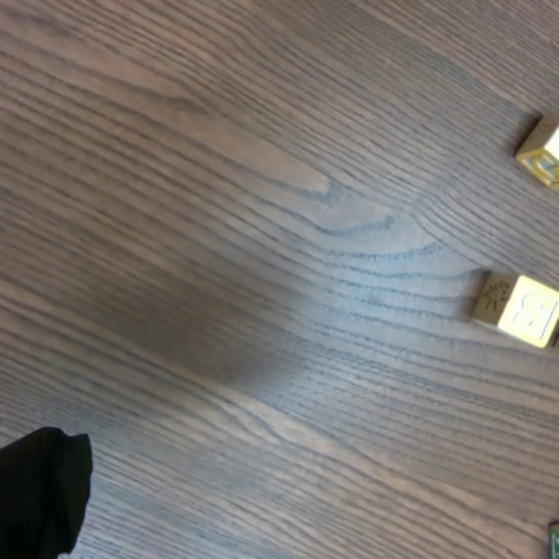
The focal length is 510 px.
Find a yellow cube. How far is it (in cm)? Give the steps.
Location: (520, 305)
Edges: (482, 290), (556, 322)
Apparent span = √((556 - 482)² + (322 - 290)²) = 81 px
Actual span ≈ 4.1 cm
Distance from the camera = focal length × actual span / apparent span = 510 × 4.1 / 81 = 25.8 cm
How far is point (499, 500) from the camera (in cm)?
30.1
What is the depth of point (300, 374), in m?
0.28
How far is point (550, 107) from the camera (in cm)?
29.1
